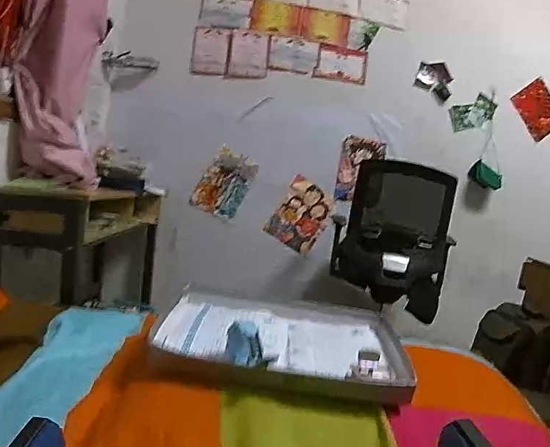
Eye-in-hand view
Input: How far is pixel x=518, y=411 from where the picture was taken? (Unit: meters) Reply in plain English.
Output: The z-distance from the camera to pixel x=518, y=411 is 0.59 meters.
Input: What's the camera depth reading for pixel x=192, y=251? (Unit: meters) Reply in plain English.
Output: By my estimate, pixel x=192, y=251 is 2.45 meters from the camera.
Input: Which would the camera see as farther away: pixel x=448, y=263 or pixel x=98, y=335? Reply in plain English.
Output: Comparing pixel x=448, y=263 with pixel x=98, y=335, the object at greater depth is pixel x=448, y=263.
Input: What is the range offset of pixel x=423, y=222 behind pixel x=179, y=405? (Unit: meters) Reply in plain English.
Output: Seen from the camera, pixel x=423, y=222 lies further off than pixel x=179, y=405 by about 1.42 meters.
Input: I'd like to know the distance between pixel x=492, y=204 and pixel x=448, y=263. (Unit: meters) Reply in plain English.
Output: The 3D distance between pixel x=492, y=204 and pixel x=448, y=263 comes to 0.45 meters.
